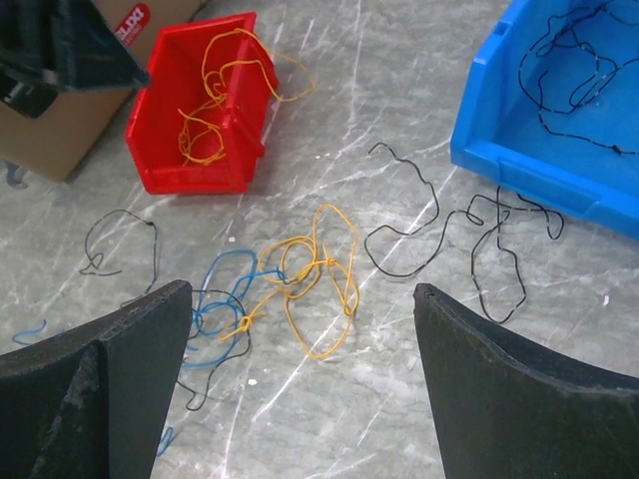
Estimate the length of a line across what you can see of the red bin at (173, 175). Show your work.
Physical size: about 13.7 cm
Edge pixels: (134, 104), (267, 102)
Size in pixels = sqrt((267 - 134)^2 + (104 - 102)^2) = 133 px
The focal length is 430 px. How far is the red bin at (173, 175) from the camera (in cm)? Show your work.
Distance from the camera = focal length * physical size / size in pixels = 430 * 13.7 / 133 = 44.3 cm
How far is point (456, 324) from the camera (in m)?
0.102
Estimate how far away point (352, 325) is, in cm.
37.4
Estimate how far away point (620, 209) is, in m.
0.289
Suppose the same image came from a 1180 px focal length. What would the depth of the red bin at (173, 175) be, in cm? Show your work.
Distance from the camera = focal length * physical size / size in pixels = 1180 * 13.7 / 133 = 121.5 cm
